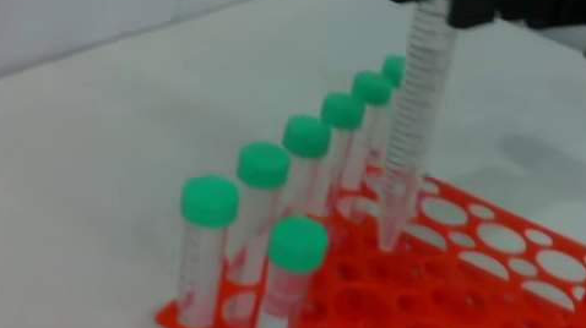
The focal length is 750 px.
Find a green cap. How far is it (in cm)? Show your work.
Location: (210, 198)
Edge pixels: (182, 201), (238, 201)
Apparent span = 238 − 182 = 56 px
Actual span ≈ 2.0 cm
Depth = focal length × actual span ÷ apparent span = 750 × 2.0 ÷ 56 = 26.8 cm
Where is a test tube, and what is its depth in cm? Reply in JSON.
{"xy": [299, 241], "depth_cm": 25.9}
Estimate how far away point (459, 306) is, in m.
0.36
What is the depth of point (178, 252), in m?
0.42
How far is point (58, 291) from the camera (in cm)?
37.2
